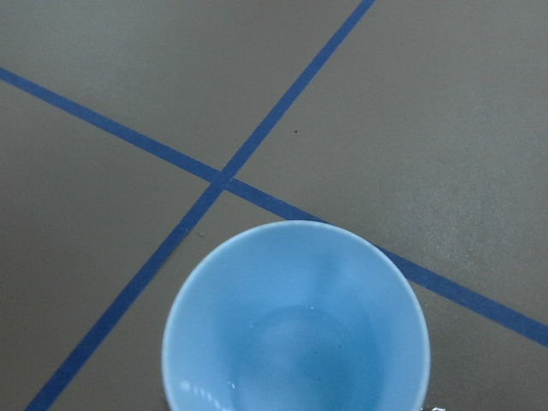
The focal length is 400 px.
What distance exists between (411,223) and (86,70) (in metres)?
0.275

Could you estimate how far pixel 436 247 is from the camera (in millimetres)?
216

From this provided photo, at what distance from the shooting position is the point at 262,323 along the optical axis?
0.190 metres

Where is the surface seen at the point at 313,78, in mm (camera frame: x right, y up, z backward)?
(29, 93, -293)

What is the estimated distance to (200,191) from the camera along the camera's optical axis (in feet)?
0.812

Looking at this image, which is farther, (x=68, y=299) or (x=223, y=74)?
(x=223, y=74)

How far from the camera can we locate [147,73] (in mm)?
310

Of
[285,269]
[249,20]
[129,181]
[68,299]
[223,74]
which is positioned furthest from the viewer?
[249,20]

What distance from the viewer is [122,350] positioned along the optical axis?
200mm

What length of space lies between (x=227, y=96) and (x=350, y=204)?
0.125m

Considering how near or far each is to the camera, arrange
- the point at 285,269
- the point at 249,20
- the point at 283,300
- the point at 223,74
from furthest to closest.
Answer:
the point at 249,20
the point at 223,74
the point at 283,300
the point at 285,269

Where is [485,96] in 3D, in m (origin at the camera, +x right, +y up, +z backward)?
(0.145, 0.074, -0.271)

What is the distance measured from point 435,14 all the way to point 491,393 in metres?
0.282

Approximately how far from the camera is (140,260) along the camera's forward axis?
8.89 inches

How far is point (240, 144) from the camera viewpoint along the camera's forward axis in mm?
265

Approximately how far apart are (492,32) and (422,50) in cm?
5.9

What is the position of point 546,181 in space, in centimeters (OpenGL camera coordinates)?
(16.1, 1.4, -23.2)

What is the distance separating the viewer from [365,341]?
16.7 centimetres

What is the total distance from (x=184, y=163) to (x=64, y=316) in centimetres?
11.3

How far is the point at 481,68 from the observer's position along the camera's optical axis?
28.5 cm

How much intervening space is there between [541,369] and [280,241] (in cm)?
14.1

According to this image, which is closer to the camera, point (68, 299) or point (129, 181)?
point (68, 299)
